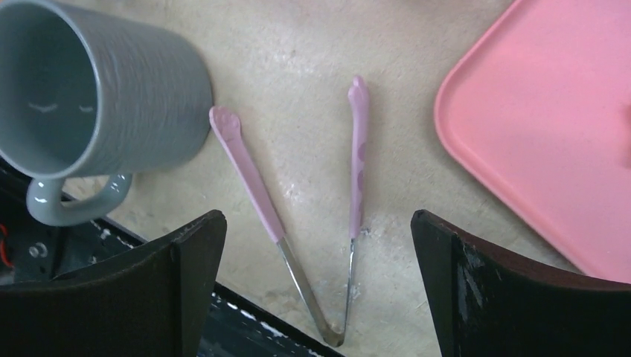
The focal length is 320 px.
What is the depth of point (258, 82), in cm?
21.8
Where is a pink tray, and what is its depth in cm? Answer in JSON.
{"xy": [533, 113], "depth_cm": 17.6}
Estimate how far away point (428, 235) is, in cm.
12.8
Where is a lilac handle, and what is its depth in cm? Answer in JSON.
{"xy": [224, 119], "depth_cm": 22.2}
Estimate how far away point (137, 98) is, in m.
0.171
